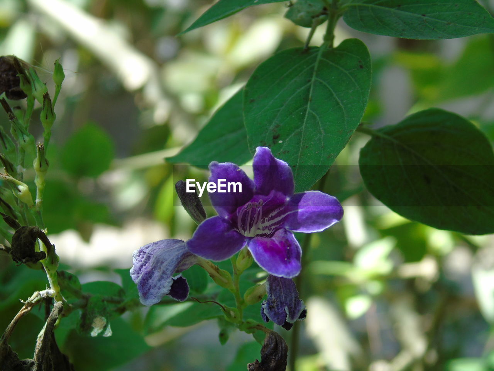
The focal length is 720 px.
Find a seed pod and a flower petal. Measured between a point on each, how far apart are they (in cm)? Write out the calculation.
Seed pod: pixel (190, 202), depth ≈ 21.1 cm
Flower petal: pixel (160, 269), depth ≈ 19.5 cm
Offset across the image ≈ 1.9 cm
Depth offset = 21.1 − 19.5 = 1.6 cm
Total distance = √(offset across the image² + depth offset²) = √(1.9² + 1.6²) = 2.5 cm
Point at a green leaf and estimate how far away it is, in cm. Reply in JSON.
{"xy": [307, 105], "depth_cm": 21.8}
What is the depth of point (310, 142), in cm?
20.7
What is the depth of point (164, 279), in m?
0.194
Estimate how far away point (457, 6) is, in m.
0.227
